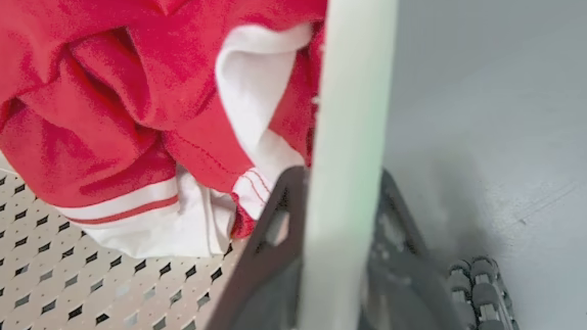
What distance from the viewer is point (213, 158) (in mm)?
195

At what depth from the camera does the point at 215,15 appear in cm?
16.3

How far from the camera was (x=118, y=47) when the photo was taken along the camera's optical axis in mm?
177

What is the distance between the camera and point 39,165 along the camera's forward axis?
19.6 cm

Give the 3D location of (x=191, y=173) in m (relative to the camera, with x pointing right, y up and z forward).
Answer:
(-0.041, -0.003, 0.206)

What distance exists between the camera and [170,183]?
8.16 inches

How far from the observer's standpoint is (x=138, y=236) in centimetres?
21.8

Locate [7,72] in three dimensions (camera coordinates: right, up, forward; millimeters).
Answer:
(-101, 33, 181)

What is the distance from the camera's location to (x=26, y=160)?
0.20 meters

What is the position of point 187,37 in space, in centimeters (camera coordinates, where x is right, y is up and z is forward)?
(-3.5, 4.2, 16.7)

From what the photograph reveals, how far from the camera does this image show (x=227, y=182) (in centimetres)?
20.3

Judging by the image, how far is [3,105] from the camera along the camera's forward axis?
0.19 meters
